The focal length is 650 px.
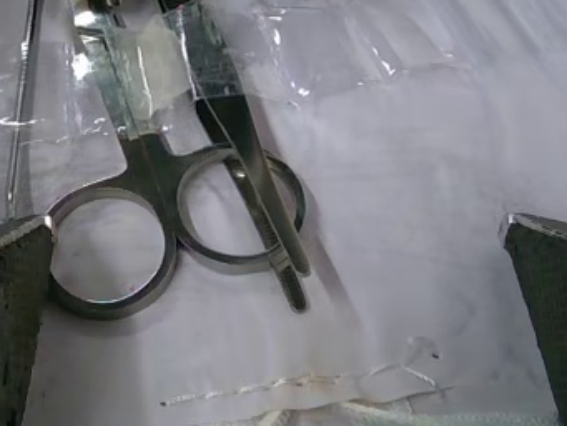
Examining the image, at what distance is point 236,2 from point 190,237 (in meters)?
0.07

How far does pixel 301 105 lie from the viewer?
127 millimetres

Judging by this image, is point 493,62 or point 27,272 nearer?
point 27,272

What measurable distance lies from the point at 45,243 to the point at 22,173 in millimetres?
28

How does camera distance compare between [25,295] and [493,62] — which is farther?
[493,62]

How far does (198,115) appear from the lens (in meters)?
0.12

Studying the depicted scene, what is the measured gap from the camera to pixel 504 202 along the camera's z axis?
115 mm

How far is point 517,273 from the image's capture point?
0.327 feet

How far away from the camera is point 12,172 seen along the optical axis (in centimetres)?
11.2

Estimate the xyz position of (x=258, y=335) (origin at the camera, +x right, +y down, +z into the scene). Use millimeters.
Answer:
(-4, 18, 97)

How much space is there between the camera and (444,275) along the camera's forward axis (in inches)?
4.14

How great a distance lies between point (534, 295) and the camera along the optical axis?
0.09m

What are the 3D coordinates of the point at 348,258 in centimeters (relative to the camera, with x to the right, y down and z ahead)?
(1.0, 0.7, 10.7)

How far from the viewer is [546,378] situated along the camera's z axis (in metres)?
0.10

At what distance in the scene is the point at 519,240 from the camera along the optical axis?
99mm

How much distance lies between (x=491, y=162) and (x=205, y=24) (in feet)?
0.21

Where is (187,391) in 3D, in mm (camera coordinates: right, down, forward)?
(-14, 25, 91)

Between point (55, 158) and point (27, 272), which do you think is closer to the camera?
point (27, 272)
